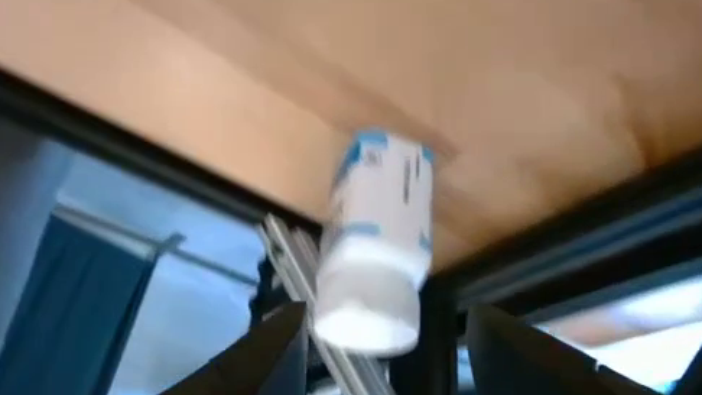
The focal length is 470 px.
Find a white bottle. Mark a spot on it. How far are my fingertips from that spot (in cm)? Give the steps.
Where the fingertips would meet: pixel (396, 317), depth: about 10.9 cm
White bottle: pixel (376, 246), depth: about 16.9 cm
Forward = object depth - fingertip depth = 16.9 - 10.9 = 6.0 cm
Right of the fingertips: about -0.1 cm
Down from the fingertips: about -1.5 cm
Total distance = sqrt(forward^2 + right^2 + down^2) = sqrt(6.0^2 + (-0.1)^2 + (-1.5)^2) = 6.2 cm
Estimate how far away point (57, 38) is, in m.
0.177
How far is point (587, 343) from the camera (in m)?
0.338
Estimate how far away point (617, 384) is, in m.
0.064
